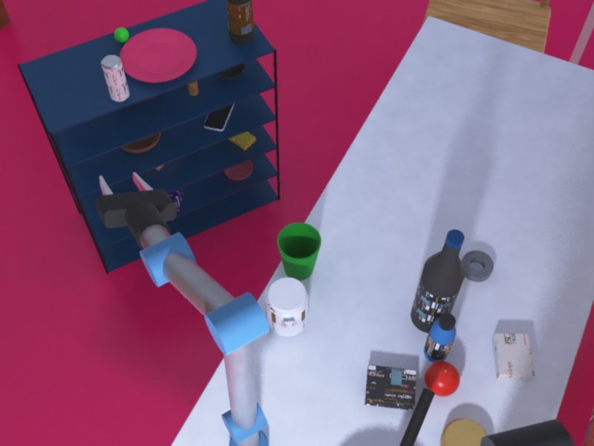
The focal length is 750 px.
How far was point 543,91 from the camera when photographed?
6.196 feet

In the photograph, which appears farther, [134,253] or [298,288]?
[134,253]

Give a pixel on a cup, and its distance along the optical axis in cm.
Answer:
(298, 247), 159.0 cm

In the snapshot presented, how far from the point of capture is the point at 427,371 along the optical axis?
56.09 inches

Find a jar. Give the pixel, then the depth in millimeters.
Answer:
(286, 306), 1426 millimeters

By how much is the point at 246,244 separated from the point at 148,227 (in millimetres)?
1672

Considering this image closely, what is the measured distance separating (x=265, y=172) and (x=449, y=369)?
144.6 centimetres

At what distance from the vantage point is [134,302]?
8.544 feet

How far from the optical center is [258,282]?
2.649 meters

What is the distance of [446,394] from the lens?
140.8 centimetres

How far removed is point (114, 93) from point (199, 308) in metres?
1.290

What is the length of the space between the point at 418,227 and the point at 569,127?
1.599 feet

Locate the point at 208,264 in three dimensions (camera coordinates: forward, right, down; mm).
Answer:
(2690, -318, 147)

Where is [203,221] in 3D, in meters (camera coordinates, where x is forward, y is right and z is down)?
(2.783, -0.348, -0.004)

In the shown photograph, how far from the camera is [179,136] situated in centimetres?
242.7

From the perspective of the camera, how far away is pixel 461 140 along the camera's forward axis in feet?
5.900

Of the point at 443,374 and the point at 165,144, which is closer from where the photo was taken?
the point at 443,374

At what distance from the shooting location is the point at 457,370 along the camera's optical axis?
1.419 metres

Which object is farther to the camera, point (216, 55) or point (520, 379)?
point (216, 55)

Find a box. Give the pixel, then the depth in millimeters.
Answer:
[390,387], 1420 millimeters
